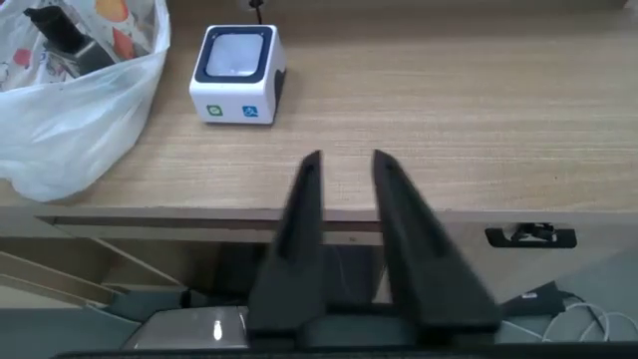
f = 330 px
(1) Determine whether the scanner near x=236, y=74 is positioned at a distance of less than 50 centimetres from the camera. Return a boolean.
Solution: True
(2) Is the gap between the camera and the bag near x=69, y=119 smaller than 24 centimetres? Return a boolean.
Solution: False
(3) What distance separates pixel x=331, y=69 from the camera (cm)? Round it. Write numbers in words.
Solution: Forty-six centimetres.
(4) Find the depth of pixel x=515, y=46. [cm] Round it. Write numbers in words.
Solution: Forty-seven centimetres.
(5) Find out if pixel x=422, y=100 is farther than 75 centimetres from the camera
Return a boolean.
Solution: False
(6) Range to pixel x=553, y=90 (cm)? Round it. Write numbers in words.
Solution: Forty-three centimetres.
